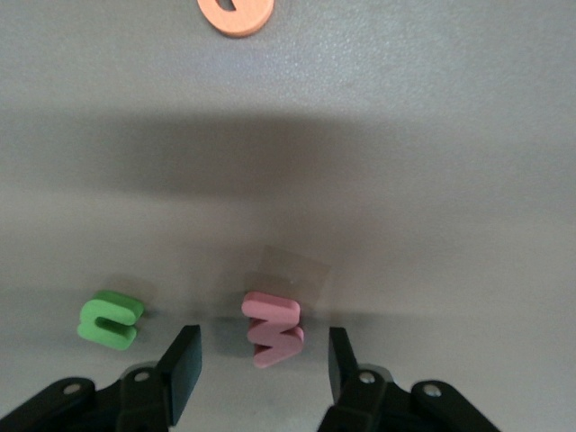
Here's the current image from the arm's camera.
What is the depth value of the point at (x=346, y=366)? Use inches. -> 4.8
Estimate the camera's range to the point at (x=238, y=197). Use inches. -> 5.6
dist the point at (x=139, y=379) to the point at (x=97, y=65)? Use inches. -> 4.4
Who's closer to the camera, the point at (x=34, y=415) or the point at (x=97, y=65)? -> point at (x=34, y=415)
